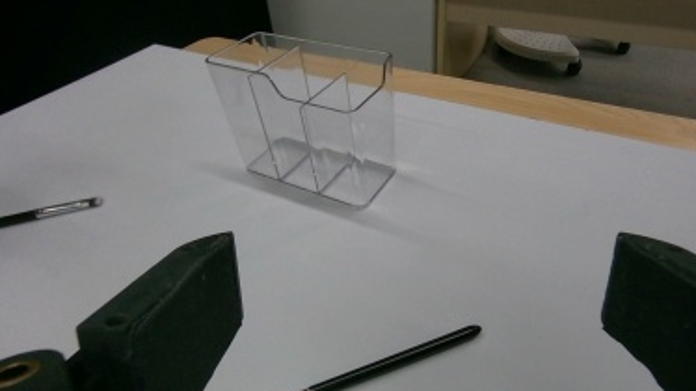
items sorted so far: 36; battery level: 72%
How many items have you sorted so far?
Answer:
36 items
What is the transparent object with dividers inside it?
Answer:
It is a clear plastic desk organizer with several compartments.
Estimate depth: the organizer at pixel (311, 116).
Answer:
roughly 10.7 inches
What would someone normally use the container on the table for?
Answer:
It is normally used to hold and sort small items such as pens or brushes.
In this image, is the organizer at pixel (311, 116) narrower than 2 inches? Yes or no?
Answer:
no
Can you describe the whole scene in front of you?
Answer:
I'm looking at a table with a white surface and a wooden edge, with a clear divided holder standing on it and two dark, slender items lying on it. My two dark gripper fingers show at the left and right sides of the view. Behind the table there is some furniture and part of a wheeled base on the floor.
